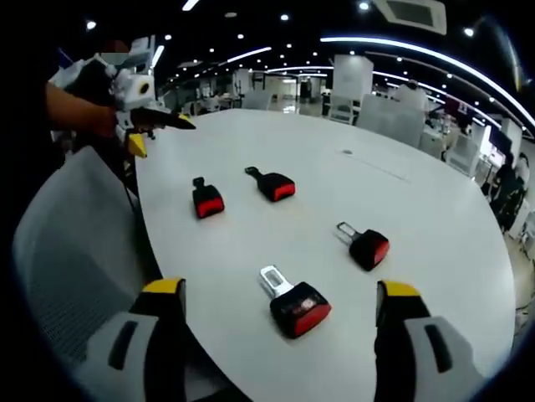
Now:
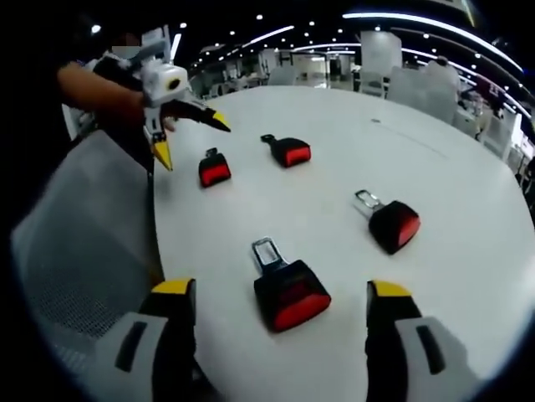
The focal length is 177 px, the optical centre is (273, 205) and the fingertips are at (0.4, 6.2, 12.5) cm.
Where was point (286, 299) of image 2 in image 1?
[298, 312]
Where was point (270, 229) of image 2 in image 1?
[268, 257]
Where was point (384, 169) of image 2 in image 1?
[357, 201]
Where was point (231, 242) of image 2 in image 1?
[237, 270]
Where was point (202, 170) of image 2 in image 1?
[198, 202]
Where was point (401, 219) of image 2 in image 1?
[375, 243]
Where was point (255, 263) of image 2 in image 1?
[264, 287]
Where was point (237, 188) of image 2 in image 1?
[231, 221]
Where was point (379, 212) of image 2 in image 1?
[357, 239]
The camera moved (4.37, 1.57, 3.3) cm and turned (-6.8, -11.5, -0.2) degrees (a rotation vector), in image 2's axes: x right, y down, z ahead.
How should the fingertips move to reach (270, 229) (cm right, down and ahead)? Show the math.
Same point in image 1: (268, 257)
Lens distortion: small
Corrected for the turn = (268, 257) rotated by (6.8, 11.5, 0.2) degrees = (303, 235)
Parallax in x = 303 - 270 = 33 px
Pixels from centre = 303 - 273 = 30 px
Depth = (focal length * move right - pixels from centre * move ahead) / parallax = (177 * 4.37 - 30 * 3.3) / 33 = (773.49 - 99) / 33 = 674.49 / 33 = 20.4 cm
Right of the camera = (x - centre x) * depth / focal length = (270 - 273) * 20.4 / 177 = -0.3 cm
Down from the camera = (y - centre y) * depth / focal length = (229 - 205) * 20.4 / 177 = 2.8 cm
Offset = (right, down, depth) - fingertips = (-0.3, 2.8, 20.4) - (0.4, 6.2, 12.5) = (-0.7, -3.4, 7.9) cm
Between the fingers? no
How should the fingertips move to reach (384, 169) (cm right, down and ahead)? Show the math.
Same point in image 1: (357, 201)
Lens distortion: too large to triangulate
Estimated depth: about 25.5 cm
Right of the camera: about 18.8 cm
Down from the camera: about -6.1 cm
Offset = (right, down, depth) - fingertips = (18.8, -6.1, 25.5) - (0.4, 6.2, 12.5) = (18.4, -12.3, 13.0) cm
Between the fingers? no
